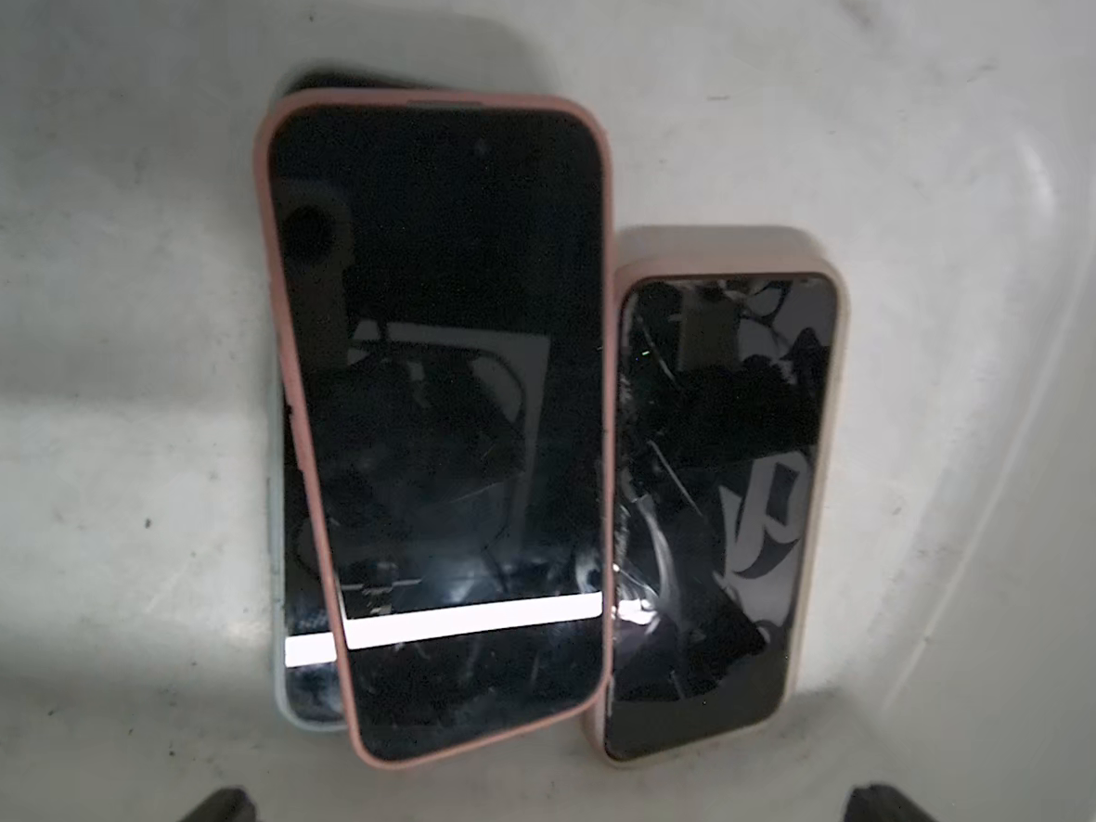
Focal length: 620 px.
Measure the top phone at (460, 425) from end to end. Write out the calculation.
Physical size ≈ 14.6 cm
Endpoints: (422, 91), (497, 739)
Size in pixels = √((497 − 422)² + (739 − 91)²) = 652 px
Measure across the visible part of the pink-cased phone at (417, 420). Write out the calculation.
Physical size ≈ 7.4 cm
Endpoints: (294, 437), (615, 394)
Size in pixels = √((615 − 294)² + (437 − 394)²) = 324 px
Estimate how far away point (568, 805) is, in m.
0.203
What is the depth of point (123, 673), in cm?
15.4
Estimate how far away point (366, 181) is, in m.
0.119
